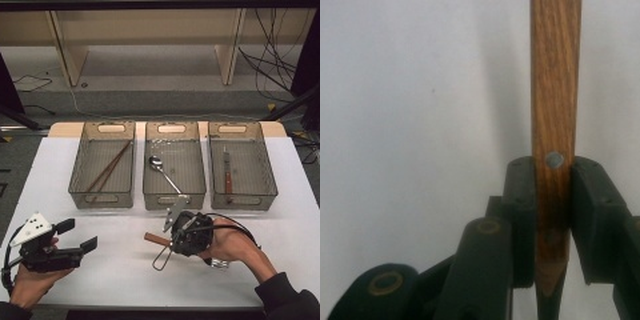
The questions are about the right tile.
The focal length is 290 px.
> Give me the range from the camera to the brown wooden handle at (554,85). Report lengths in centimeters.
Looks like 7.9 centimeters.
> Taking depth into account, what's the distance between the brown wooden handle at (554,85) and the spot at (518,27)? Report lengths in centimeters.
They're about 9.0 centimeters apart.
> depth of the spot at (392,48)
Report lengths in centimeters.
16.1 centimeters from the camera.
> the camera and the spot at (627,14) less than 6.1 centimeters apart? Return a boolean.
false
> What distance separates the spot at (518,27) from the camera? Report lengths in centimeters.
15.4 centimeters from the camera.
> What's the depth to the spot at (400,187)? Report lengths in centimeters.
I'd say 15.1 centimeters.
